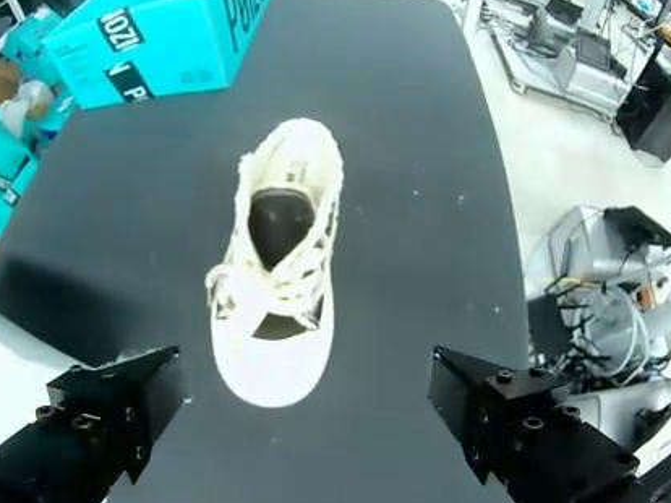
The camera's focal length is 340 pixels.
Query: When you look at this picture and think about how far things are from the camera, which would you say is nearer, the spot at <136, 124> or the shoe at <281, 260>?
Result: The shoe at <281, 260>.
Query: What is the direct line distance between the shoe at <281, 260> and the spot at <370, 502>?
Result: ~8.3 inches.
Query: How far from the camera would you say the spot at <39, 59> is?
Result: ~44.8 inches.
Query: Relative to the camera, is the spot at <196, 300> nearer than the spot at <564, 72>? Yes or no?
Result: Yes.
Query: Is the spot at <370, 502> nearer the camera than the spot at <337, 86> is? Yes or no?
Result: Yes.
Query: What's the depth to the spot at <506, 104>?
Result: ~58.8 inches.
